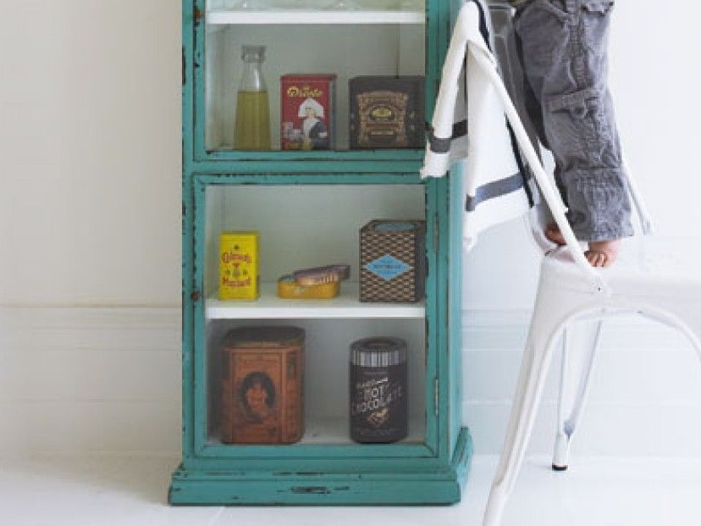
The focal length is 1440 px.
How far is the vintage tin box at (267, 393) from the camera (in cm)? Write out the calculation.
Edges: (261, 325), (261, 445)
Physical size ~ 22.4 cm
Size in pixels = 445 - 325 = 120 px
Depth = focal length * physical size / size in pixels = 1440 * 22.4 / 120 = 268.8 cm
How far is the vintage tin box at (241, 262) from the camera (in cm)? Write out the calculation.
Edges: (238, 231), (238, 301)
Physical size ~ 13.0 cm
Size in pixels = 301 - 231 = 70 px
Depth = focal length * physical size / size in pixels = 1440 * 13.0 / 70 = 267.4 cm
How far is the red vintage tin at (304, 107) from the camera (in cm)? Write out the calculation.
Edges: (307, 74), (307, 150)
Physical size ~ 14.1 cm
Size in pixels = 150 - 74 = 76 px
Depth = focal length * physical size / size in pixels = 1440 * 14.1 / 76 = 267.2 cm
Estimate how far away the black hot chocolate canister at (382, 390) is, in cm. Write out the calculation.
Edges: (378, 336), (378, 444)
Physical size ~ 20.2 cm
Size in pixels = 444 - 336 = 108 px
Depth = focal length * physical size / size in pixels = 1440 * 20.2 / 108 = 269.3 cm
